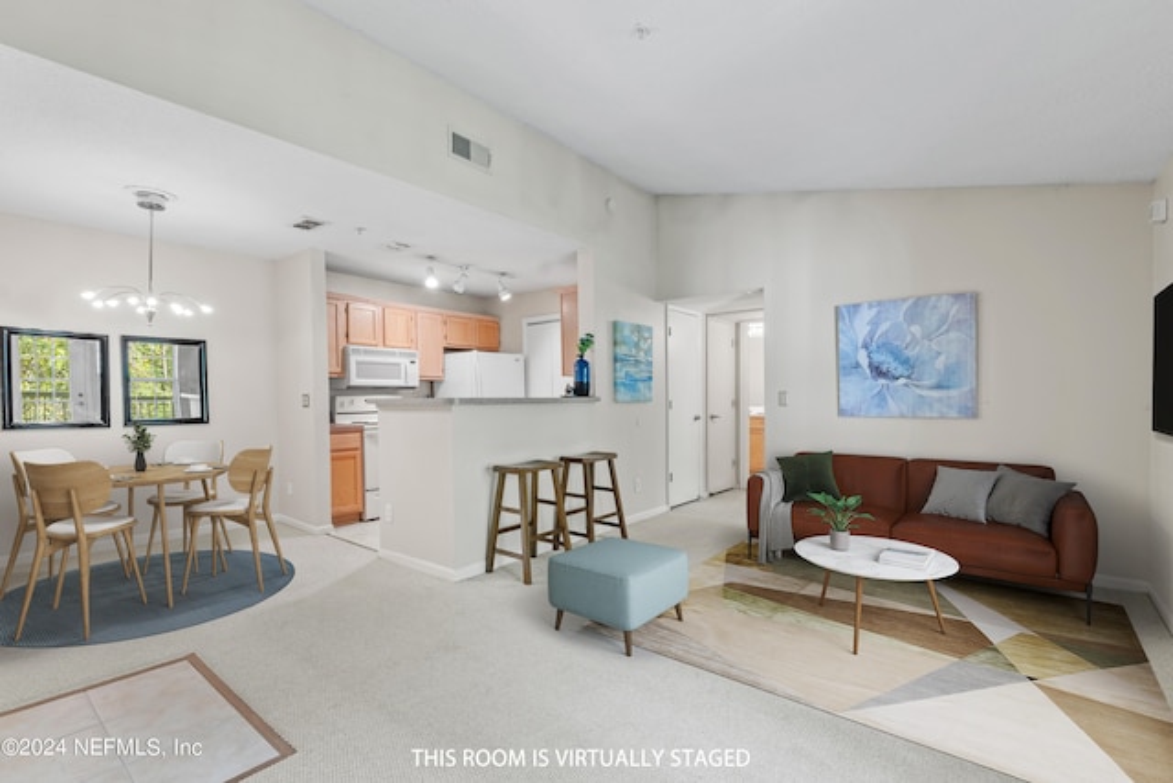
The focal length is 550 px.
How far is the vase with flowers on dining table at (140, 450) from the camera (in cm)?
369.9
